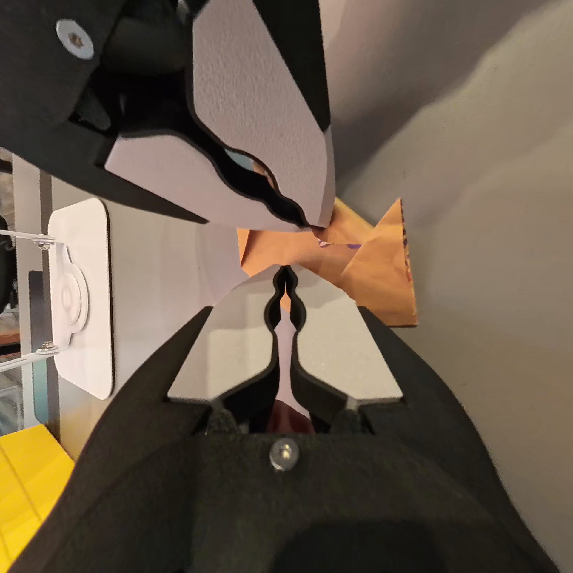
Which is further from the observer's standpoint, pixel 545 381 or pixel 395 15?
pixel 395 15

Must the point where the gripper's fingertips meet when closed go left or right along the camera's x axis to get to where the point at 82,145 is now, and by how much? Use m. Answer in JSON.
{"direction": "left", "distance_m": 0.061}

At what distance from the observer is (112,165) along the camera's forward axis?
0.078 metres

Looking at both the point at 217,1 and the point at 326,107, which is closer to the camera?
the point at 217,1

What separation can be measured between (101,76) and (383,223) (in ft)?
0.352

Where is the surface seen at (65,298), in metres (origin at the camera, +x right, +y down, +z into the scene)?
(-0.269, 0.015, 0.293)

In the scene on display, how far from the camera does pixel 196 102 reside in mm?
65

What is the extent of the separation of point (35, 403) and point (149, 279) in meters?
0.414

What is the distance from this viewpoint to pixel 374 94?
11.9 cm

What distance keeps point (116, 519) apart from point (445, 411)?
72mm

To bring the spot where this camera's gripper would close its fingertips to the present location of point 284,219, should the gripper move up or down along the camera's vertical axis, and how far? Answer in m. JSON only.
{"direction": "up", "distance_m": 0.020}

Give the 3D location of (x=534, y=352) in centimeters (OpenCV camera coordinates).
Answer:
(9.5, 2.5, 9.3)

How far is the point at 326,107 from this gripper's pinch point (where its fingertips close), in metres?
0.083

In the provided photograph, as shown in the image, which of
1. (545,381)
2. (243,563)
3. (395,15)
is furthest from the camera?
(395,15)

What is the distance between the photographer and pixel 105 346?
26.5 centimetres

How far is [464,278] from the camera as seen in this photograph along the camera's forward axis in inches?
4.06

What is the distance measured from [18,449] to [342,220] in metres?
0.525

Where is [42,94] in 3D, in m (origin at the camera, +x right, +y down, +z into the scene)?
(-0.058, -0.045, 0.057)

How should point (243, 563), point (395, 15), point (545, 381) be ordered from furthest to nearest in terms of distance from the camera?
point (395, 15)
point (545, 381)
point (243, 563)

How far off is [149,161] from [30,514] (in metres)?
0.406

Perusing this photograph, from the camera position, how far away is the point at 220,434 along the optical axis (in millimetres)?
52

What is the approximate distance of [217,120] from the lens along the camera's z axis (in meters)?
0.069

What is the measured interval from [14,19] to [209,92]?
0.120ft

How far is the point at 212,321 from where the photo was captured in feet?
0.286

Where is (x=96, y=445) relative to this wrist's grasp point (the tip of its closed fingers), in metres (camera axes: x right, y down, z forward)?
(-0.043, 0.046, -0.089)

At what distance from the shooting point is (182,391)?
0.065 m
